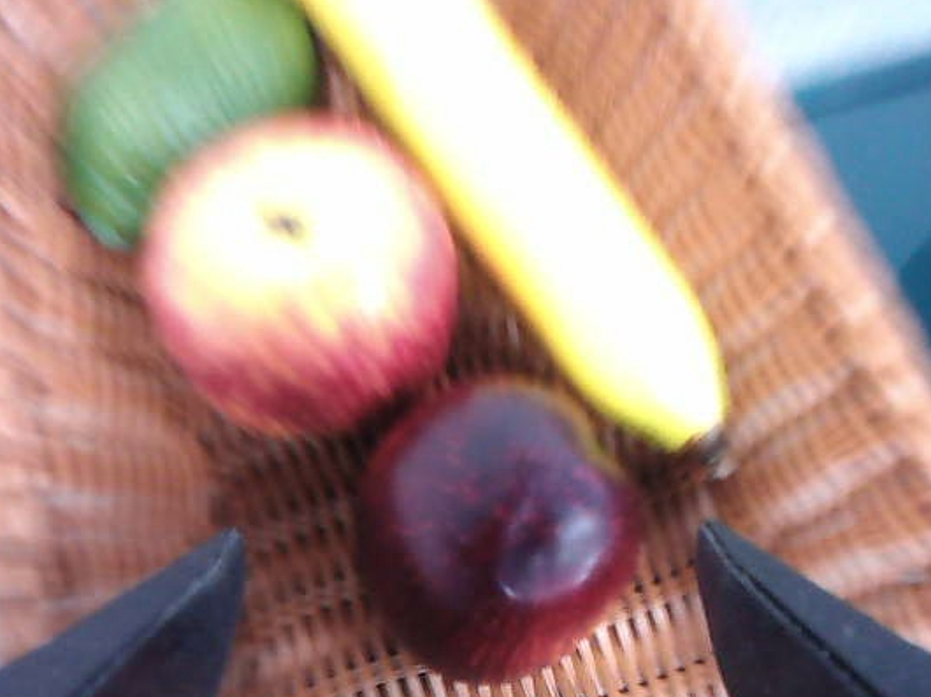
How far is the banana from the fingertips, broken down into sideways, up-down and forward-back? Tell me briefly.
5 mm to the right, 47 mm up and 96 mm forward.
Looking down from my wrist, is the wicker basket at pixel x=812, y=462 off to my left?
No.
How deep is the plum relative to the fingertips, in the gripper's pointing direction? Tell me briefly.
Something like 23 mm.
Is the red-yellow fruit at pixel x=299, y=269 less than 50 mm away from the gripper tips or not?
No.
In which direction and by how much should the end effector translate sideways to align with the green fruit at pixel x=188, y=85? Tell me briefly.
71 mm to the left, more or less.
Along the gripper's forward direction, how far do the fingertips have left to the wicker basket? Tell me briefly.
59 mm forward.
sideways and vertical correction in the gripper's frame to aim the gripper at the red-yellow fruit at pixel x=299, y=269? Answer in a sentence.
You'd move 36 mm to the left and 31 mm up.
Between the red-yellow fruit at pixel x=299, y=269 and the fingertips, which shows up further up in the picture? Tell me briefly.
The red-yellow fruit at pixel x=299, y=269 is further up in the picture.
